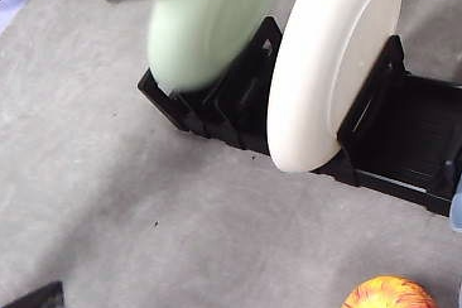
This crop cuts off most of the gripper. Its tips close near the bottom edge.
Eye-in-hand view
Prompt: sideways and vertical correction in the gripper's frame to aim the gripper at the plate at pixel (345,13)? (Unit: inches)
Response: Right 1.9 inches; up 1.8 inches

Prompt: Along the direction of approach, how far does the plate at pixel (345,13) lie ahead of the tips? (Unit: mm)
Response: 266 millimeters

